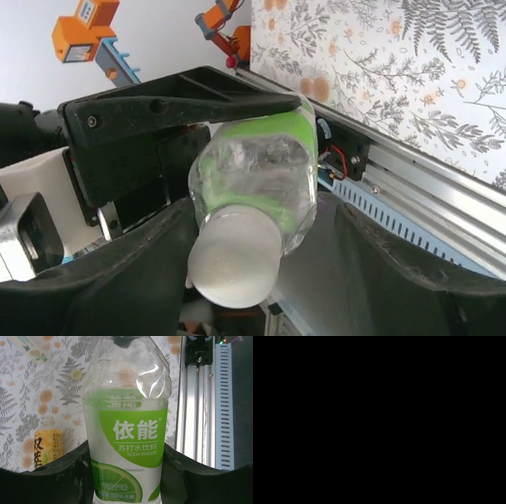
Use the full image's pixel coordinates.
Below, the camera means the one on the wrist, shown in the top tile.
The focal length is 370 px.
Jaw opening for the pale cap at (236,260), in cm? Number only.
3.0
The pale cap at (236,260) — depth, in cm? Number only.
12.4
